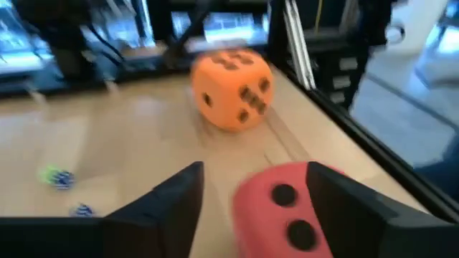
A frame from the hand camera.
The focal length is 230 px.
Question: For a 210 mm opening, is the orange die narrow enough?
Answer: yep

Question: I'd like the distance from the camera to the orange die.
Answer: 262 mm

